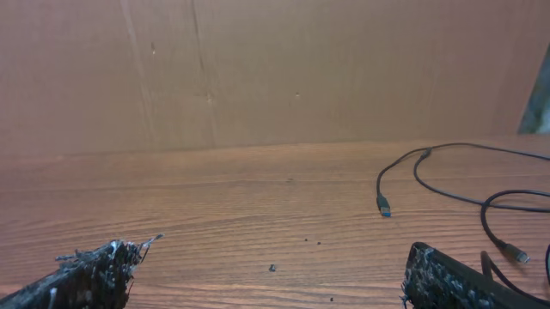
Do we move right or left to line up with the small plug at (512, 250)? It's right for the small plug at (512, 250).
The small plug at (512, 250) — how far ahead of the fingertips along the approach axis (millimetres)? Approximately 169 mm.
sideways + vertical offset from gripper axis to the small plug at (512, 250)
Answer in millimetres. Go 270 mm to the right and 159 mm down.
